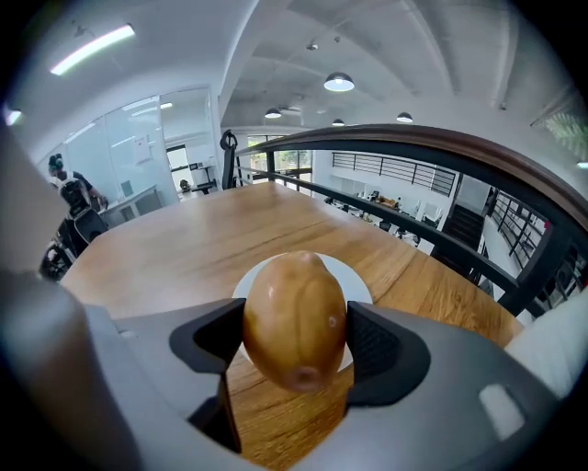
Operator: Determine whether the potato at (294, 318) is located at a distance greater than 3 cm from the camera.
Robot: Yes.
Operator: Can you tell how far the spot at (280, 111) is from the camera? Use a full sentence.
Robot: The range from the camera to the spot at (280, 111) is 414 cm.
Operator: Is it the spot at (189, 179) or the spot at (265, 217) that's closer to the camera? Use a full sentence.
Robot: Of the spot at (189, 179) and the spot at (265, 217), the shallower in depth is the spot at (265, 217).
Operator: the depth at the spot at (264, 113)? Use a full sentence.
Robot: The distance between the lens and the spot at (264, 113) is 403 cm.
Operator: I'm trying to figure out if the spot at (228, 119) or the spot at (379, 263) is closer to the camera. Which? Use a full sentence.
Robot: Of the spot at (228, 119) and the spot at (379, 263), nearest the camera position is the spot at (379, 263).
